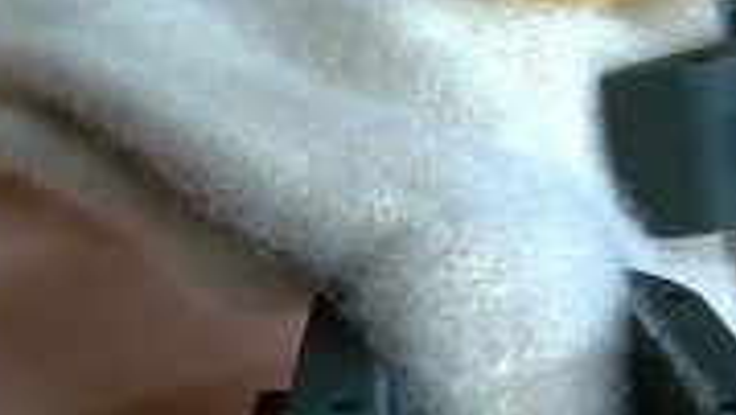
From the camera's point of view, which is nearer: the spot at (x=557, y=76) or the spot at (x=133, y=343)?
spot at (x=557, y=76)
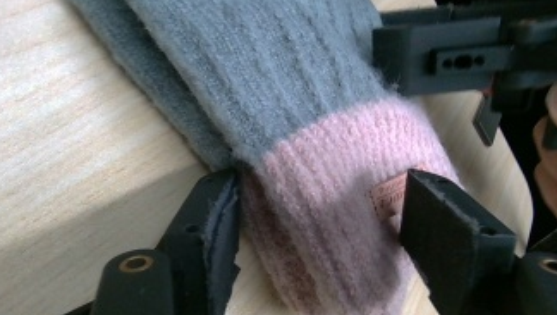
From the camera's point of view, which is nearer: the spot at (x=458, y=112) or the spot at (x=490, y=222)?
spot at (x=490, y=222)
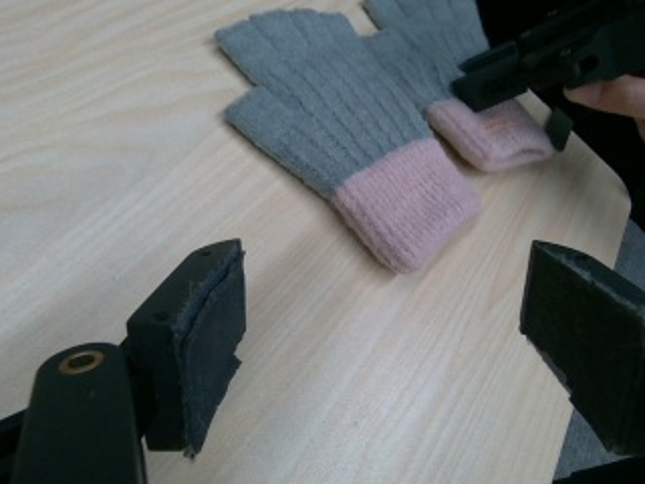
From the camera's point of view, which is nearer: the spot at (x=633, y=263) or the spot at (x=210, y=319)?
spot at (x=210, y=319)
